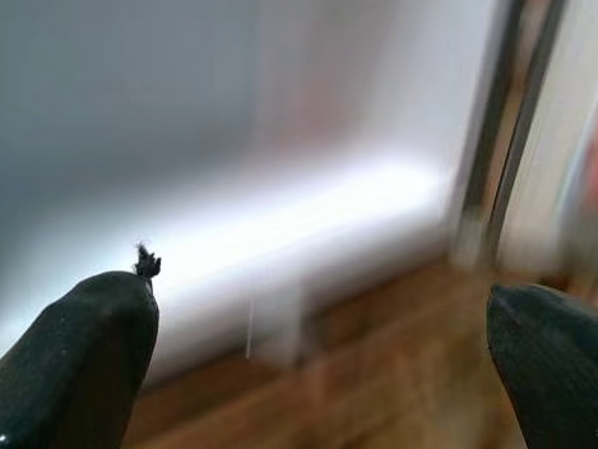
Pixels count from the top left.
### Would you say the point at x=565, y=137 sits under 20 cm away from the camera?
no

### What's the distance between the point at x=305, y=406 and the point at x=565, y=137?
around 23.3 cm

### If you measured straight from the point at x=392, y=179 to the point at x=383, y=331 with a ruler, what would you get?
around 13.8 cm

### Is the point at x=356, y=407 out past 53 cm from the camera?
no

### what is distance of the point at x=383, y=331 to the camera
around 36.1 cm

